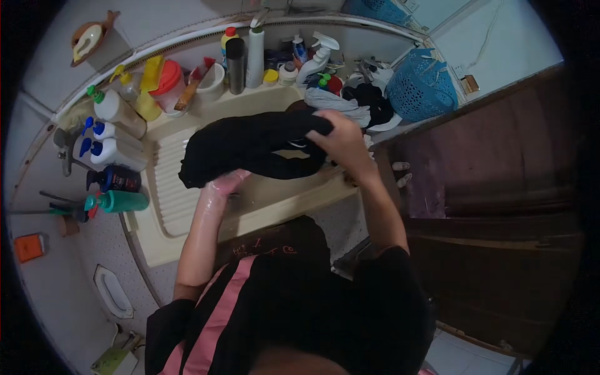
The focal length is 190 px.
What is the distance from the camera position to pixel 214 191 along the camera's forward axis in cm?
35.0

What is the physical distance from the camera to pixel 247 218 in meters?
0.55

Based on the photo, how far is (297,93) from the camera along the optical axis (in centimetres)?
66.5

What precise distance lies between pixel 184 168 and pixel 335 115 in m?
0.30

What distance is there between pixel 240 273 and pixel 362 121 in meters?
0.59

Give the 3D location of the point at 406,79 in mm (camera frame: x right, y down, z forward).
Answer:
(473, -449, 636)

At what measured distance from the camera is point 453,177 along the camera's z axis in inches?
71.04

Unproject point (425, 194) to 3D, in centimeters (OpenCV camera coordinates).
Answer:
(135.1, 11.2, 169.0)

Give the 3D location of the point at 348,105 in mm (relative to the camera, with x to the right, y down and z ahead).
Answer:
(169, -253, 572)

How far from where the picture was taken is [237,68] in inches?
18.94

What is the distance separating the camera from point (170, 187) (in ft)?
1.76

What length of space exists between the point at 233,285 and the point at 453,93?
3.718 feet

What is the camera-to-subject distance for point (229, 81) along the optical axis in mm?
539

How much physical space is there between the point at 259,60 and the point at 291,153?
1.146 ft

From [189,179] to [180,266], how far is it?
0.610ft

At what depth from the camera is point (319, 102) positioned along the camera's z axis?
1.800 ft

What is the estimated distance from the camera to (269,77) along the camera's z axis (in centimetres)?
60.5

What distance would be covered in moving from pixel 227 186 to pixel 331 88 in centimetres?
53.6
